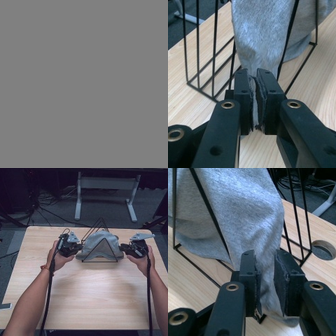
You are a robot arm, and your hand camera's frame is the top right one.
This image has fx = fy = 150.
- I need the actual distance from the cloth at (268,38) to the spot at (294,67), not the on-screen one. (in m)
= 0.121
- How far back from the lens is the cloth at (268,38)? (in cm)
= 16.3
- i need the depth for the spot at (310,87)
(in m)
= 0.245
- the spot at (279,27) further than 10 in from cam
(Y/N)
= N
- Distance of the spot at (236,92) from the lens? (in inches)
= 3.3
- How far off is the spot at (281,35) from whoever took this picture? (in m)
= 0.166
